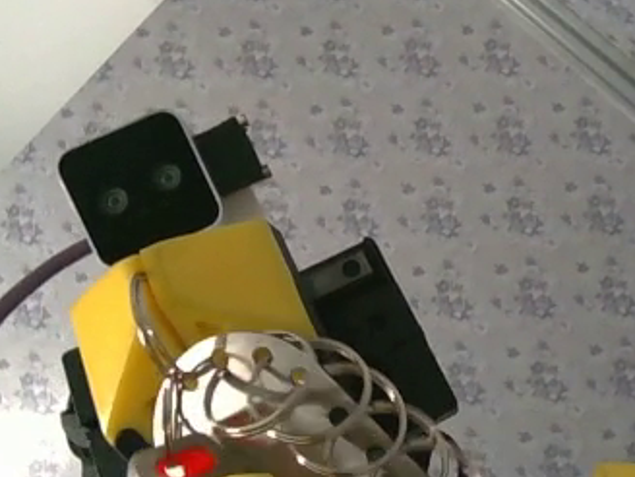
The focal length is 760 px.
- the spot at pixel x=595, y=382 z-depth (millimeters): 760
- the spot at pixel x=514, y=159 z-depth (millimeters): 788
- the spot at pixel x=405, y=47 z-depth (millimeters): 809
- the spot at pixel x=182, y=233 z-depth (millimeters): 252
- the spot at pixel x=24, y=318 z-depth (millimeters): 821
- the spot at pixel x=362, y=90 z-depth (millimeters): 810
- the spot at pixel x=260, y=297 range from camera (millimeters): 170
